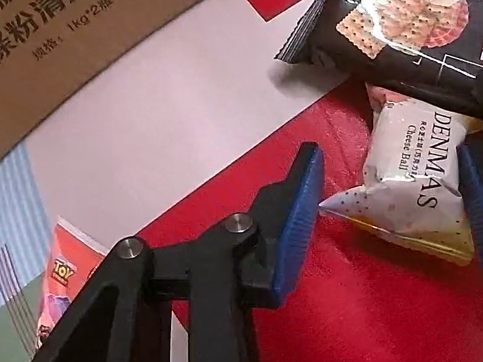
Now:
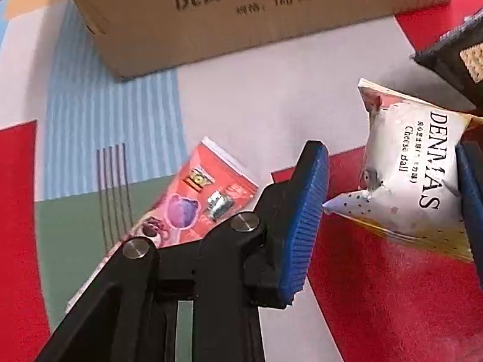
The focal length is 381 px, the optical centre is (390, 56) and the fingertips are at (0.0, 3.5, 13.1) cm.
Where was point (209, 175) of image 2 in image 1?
[70, 262]
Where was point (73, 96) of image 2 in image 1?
out of view
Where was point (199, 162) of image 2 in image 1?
[59, 249]
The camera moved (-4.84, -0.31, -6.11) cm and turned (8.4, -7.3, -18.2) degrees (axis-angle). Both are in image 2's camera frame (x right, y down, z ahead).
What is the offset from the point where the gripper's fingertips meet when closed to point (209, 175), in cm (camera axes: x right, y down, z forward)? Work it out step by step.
In image 1: (70, 262)
Lens distortion: too large to triangulate
Depth ≈ 15.9 cm
Right of the camera ≈ -8.5 cm
Down from the camera ≈ 5.6 cm
Offset = (right, down, depth) - fingertips = (-8.5, 5.6, 15.9) - (0.0, 3.5, 13.1) = (-8.5, 2.1, 2.8) cm
Would the fingertips close on that exact spot? no
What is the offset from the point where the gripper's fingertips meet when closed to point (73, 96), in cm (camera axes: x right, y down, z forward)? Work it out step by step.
In image 1: out of view, so can't triangulate
Depth ≈ 17.3 cm
Right of the camera ≈ -19.6 cm
Down from the camera ≈ 2.5 cm
Offset = (right, down, depth) - fingertips = (-19.6, 2.5, 17.3) - (0.0, 3.5, 13.1) = (-19.6, -1.0, 4.2) cm
Would the fingertips close on that exact spot? no
